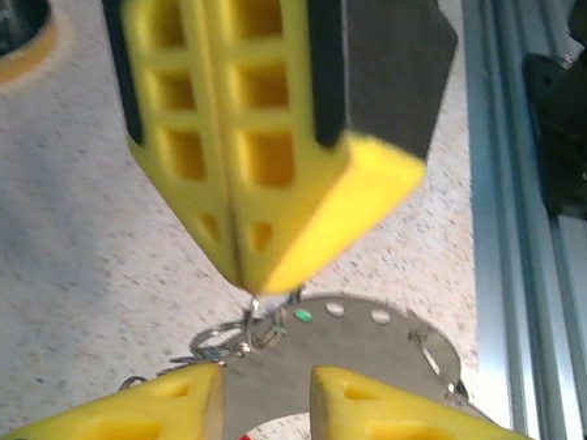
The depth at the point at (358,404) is 7.6 cm.
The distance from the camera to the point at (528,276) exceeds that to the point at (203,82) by 27.1 cm.
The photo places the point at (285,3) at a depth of 7.4 cm.
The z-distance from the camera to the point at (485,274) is 34.8 cm.
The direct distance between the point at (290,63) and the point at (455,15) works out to 54.1 cm.
